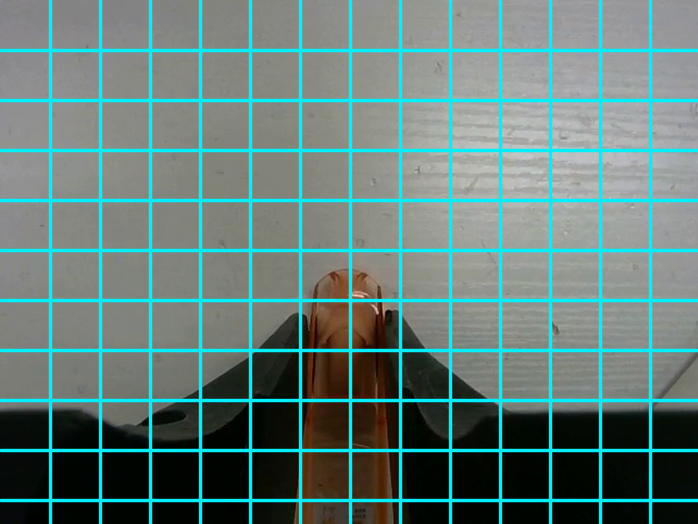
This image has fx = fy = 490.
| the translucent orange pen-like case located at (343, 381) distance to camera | 13.2 centimeters |
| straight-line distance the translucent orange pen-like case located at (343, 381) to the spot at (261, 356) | 3.2 centimeters |
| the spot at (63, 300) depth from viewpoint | 15.7 centimeters |
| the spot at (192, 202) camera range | 15.5 centimeters |
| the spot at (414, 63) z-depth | 15.2 centimeters |
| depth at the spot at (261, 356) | 10.8 centimeters |
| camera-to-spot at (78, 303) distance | 15.6 centimeters |
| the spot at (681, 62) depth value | 14.6 centimeters |
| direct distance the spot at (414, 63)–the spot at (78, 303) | 13.0 centimeters |
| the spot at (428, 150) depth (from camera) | 15.0 centimeters |
